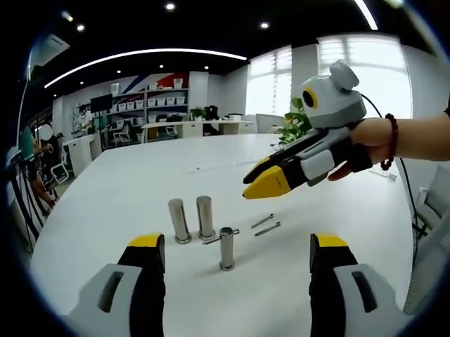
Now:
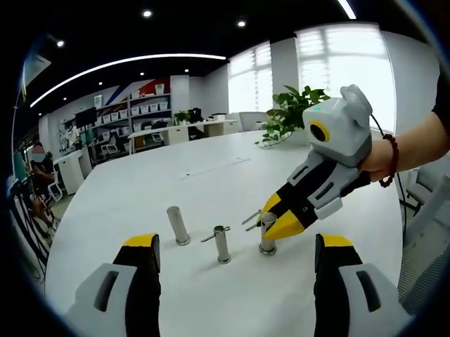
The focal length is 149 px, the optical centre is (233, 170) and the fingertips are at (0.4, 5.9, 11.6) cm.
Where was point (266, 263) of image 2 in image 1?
[269, 272]
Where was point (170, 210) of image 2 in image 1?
[172, 203]
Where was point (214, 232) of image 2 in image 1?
[220, 234]
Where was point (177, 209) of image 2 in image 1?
[180, 203]
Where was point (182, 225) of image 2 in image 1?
[183, 221]
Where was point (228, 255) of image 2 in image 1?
[232, 262]
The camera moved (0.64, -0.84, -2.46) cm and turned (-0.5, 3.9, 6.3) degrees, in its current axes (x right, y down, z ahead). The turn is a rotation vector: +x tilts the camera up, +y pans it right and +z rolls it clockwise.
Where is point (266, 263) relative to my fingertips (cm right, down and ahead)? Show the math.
Match in image 1: (269, 272)
Lens distortion: too large to triangulate
Estimated depth ≈ 17.2 cm
Right of the camera ≈ 4.5 cm
Down from the camera ≈ 12.7 cm
From the fingertips = (right, down, depth) − fingertips = (4.5, 12.7, 17.2) − (0.4, 5.9, 11.6) = (4.1, 6.8, 5.6) cm
Is that point where the fingertips would close? no
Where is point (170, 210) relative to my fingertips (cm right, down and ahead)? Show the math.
Match in image 1: (172, 203)
Lens distortion: small
Without the rotation = (172, 203) rotated by (0.5, -3.9, -6.3) degrees = (164, 210)
Parallax in x = 164 − 170 = -6 px, too small to triangulate
Estimated depth ≈ 19.0 cm
Right of the camera ≈ -8.9 cm
Down from the camera ≈ 5.6 cm
From the fingertips = (right, down, depth) − fingertips = (-8.9, 5.6, 19.0) − (0.4, 5.9, 11.6) = (-9.3, -0.3, 7.4) cm
Is that point where the fingertips would close? no
